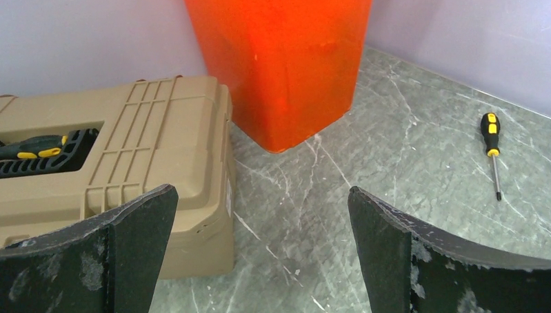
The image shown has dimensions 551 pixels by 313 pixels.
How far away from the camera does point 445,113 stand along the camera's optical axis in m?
0.633

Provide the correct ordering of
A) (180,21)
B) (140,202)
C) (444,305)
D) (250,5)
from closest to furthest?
(444,305) → (140,202) → (250,5) → (180,21)

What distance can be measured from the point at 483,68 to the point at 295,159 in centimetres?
51.2

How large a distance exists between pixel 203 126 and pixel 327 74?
28.4cm

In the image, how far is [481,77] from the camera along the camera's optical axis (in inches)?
27.84

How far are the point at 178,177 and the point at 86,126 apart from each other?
0.542 ft

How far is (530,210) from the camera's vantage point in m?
0.464

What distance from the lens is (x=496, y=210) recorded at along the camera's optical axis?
1.539 feet

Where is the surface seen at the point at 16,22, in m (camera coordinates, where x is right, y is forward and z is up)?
(-0.389, 0.440, 0.201)

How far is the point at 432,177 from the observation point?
1.712ft

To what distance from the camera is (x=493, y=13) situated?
2.044 ft

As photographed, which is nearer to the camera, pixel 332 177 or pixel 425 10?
pixel 332 177

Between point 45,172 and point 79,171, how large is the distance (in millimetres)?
43

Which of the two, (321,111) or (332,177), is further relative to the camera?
(321,111)

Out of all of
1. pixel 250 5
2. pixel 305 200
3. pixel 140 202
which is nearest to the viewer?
pixel 140 202

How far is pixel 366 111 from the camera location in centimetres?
65.7

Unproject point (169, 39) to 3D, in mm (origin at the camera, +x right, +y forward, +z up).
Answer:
(-214, 598, 237)

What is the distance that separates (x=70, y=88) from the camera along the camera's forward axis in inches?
20.84

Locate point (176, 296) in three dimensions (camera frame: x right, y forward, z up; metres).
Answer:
(-0.141, 0.418, -0.198)

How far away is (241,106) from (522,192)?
508 mm

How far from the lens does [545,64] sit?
0.601m

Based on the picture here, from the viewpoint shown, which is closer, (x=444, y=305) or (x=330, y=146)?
(x=444, y=305)

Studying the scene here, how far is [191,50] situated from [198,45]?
53 millimetres
